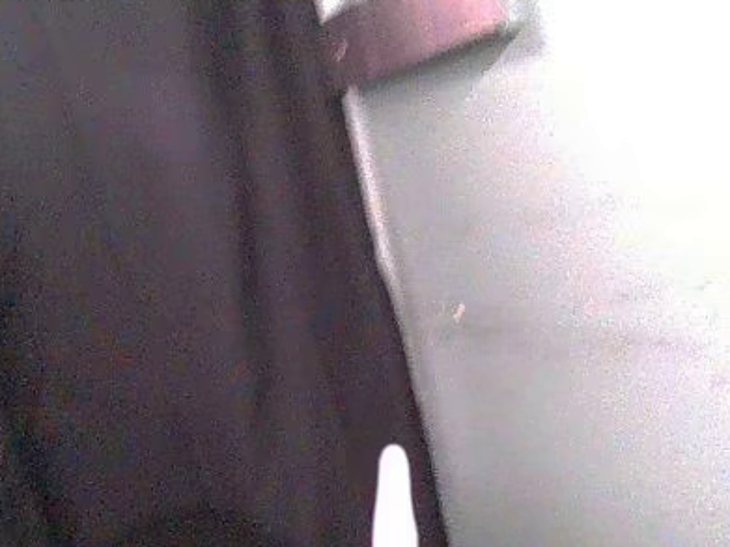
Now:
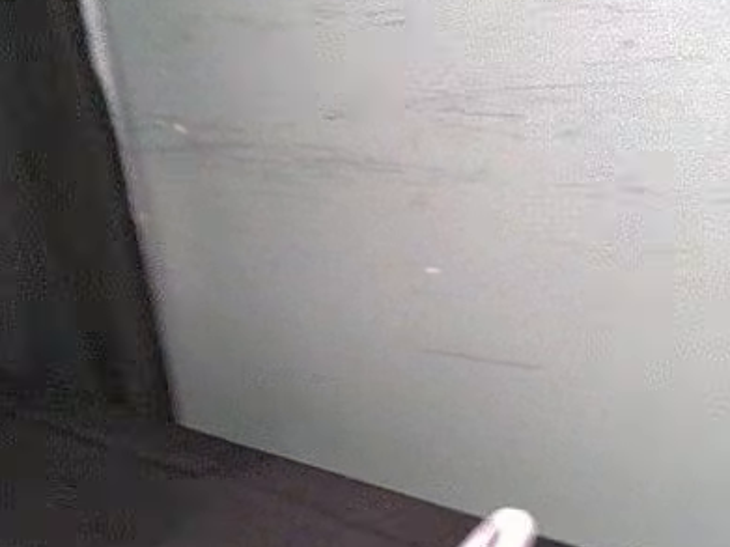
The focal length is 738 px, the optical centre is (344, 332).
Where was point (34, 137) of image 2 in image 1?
[328, 329]
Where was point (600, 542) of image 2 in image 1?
out of view
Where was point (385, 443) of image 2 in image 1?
out of view
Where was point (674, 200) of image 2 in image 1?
out of view
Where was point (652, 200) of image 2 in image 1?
out of view
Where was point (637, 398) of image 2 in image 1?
out of view
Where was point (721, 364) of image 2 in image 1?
out of view
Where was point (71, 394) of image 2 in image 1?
out of view
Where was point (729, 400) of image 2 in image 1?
out of view
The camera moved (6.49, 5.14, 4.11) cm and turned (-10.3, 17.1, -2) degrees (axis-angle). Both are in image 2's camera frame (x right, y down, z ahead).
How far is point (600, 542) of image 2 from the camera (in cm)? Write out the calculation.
Match in image 1: out of view, so can't triangulate
Depth ~ 76.3 cm
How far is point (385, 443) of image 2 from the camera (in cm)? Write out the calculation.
Match in image 1: out of view, so can't triangulate
Depth ~ 86.9 cm
